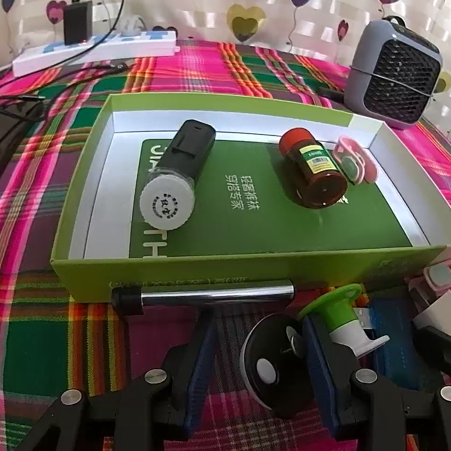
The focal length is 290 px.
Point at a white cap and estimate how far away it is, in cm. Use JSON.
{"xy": [168, 198], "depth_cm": 13.2}
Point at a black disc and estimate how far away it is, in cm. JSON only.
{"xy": [276, 377], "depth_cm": 10.3}
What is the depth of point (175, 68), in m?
0.30
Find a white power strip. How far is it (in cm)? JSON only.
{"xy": [121, 46], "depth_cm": 29.0}
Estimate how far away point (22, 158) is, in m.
0.16
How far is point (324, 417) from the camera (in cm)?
7.3
